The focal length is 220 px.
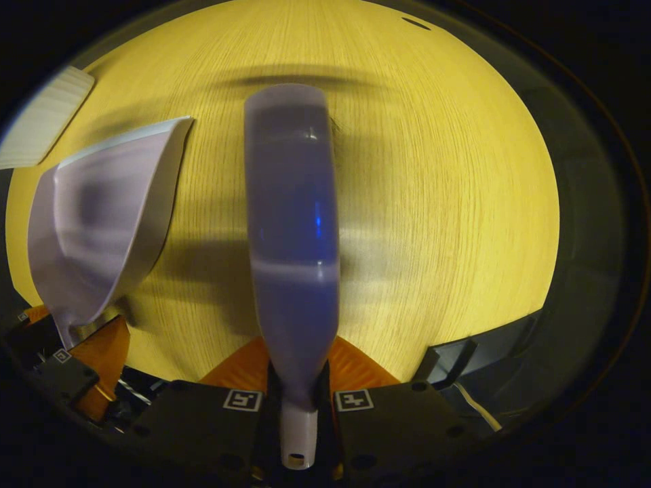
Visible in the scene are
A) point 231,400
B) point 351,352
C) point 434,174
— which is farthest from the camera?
point 434,174

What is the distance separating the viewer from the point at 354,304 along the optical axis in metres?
0.16

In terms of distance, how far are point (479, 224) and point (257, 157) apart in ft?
0.62

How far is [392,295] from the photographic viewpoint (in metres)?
0.16

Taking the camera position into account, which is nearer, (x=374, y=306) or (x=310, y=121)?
(x=310, y=121)

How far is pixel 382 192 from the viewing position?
0.15 m

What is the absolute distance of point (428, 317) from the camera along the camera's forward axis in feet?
0.56

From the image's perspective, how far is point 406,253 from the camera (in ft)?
0.51

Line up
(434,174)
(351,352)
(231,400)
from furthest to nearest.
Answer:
(434,174)
(351,352)
(231,400)

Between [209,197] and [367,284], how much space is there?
0.443ft

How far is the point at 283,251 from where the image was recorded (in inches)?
3.05

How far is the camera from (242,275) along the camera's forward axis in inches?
5.74

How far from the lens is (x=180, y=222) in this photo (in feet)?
0.44

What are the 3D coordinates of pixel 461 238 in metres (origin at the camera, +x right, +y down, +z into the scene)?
(0.118, -0.006, 0.160)

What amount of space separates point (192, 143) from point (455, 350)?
319 millimetres

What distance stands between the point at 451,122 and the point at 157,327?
1.166 ft

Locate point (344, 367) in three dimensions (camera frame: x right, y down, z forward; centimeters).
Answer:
(1.2, 6.9, 9.2)

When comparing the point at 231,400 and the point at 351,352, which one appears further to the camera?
the point at 351,352

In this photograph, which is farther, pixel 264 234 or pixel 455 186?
pixel 455 186

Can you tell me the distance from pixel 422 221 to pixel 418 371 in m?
0.18

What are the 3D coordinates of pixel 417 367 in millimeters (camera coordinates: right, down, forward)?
(105, 148, 183)

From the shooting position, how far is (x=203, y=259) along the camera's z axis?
0.14 meters

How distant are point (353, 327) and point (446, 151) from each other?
184 millimetres
